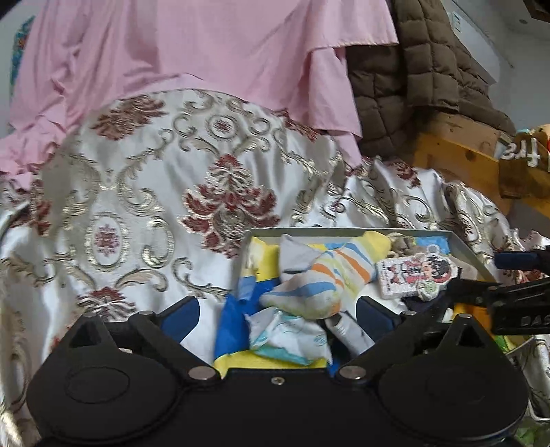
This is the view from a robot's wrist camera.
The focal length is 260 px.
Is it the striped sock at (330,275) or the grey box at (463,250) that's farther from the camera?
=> grey box
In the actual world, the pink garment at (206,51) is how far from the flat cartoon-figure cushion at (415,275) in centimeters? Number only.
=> 80.9
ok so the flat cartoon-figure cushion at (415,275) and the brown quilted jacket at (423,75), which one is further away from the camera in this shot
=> brown quilted jacket
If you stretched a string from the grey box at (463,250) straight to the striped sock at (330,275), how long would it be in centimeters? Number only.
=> 28.6
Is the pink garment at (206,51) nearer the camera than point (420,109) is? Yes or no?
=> No
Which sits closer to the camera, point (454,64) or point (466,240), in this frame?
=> point (466,240)
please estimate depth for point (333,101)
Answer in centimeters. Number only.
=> 55.8
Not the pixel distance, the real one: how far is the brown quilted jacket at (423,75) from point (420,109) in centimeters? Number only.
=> 9.4
